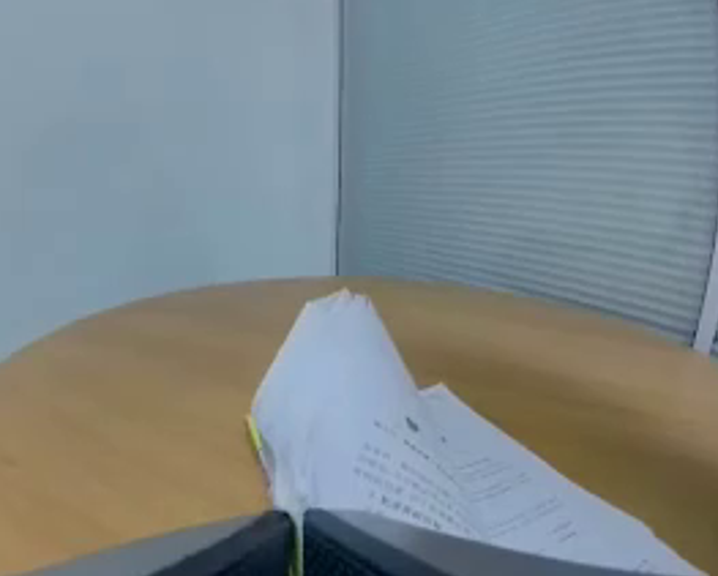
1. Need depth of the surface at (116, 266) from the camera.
126.7 centimeters.
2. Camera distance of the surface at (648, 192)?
72.5 centimeters.
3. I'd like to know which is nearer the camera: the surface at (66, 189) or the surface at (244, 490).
The surface at (244, 490).
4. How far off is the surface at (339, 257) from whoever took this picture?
146.3 centimeters.
